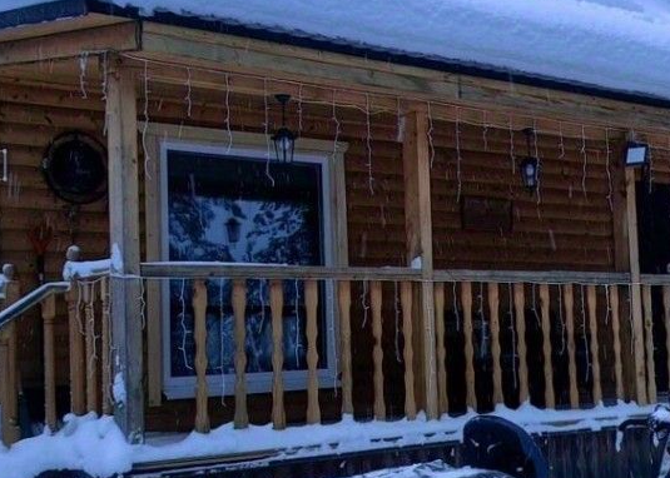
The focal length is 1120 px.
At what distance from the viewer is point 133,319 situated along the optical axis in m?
6.21

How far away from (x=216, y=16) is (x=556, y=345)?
16.4 feet

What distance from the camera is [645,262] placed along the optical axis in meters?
11.9

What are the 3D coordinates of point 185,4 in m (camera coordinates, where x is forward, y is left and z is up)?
(6.04, 0.78, 1.25)

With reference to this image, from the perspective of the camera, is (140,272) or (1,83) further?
(1,83)

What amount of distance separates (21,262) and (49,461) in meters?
2.07

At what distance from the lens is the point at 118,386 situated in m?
6.21

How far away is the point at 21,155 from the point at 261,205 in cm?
190

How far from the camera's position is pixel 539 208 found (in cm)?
1099

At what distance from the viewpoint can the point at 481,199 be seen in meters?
10.5

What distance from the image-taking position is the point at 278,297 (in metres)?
6.64

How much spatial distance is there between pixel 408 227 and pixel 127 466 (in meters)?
2.49

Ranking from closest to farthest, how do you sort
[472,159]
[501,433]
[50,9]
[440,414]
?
1. [501,433]
2. [50,9]
3. [440,414]
4. [472,159]

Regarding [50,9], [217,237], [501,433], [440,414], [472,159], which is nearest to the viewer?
[501,433]

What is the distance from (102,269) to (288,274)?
3.50ft

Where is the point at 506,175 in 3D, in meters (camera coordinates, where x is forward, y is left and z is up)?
(10.76, -1.67, 0.62)

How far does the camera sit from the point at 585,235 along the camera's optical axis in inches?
448

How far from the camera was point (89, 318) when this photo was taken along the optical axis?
6.53 meters

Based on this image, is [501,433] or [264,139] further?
[264,139]

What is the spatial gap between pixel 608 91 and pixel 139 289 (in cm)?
373

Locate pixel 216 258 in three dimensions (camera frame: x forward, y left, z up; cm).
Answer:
(881, 91, -15)

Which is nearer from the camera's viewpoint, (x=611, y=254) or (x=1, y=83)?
(x=1, y=83)

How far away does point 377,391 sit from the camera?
7176mm
